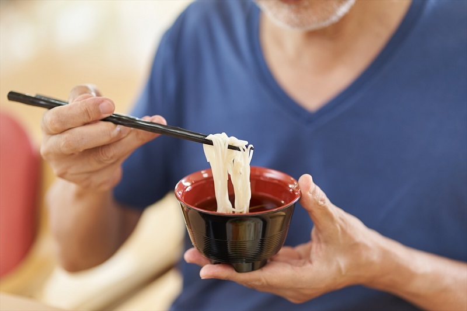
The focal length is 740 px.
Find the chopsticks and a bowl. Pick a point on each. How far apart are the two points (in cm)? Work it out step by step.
Chopsticks: pixel (118, 119), depth: about 67.3 cm
Bowl: pixel (239, 228), depth: about 60.1 cm
Offset across the image: about 14.4 cm
Depth offset = 67.3 - 60.1 = 7.2 cm
Total distance = sqrt(offset across the image^2 + depth offset^2) = sqrt(14.4^2 + 7.2^2) = 16.1 cm
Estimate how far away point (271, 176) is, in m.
0.681
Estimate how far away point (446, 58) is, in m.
0.771
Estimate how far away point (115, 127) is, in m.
0.676
